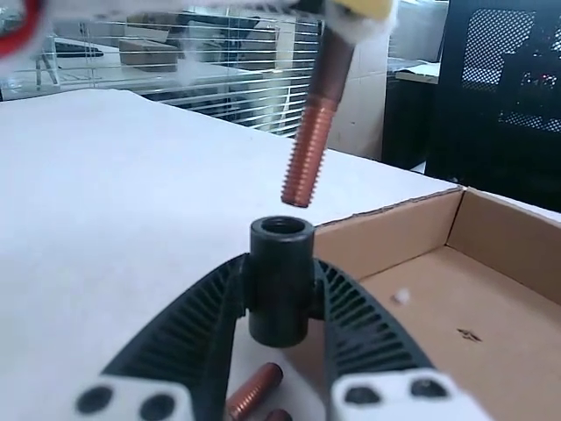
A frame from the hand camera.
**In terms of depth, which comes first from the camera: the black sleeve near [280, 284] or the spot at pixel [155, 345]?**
The spot at pixel [155, 345] is closer.

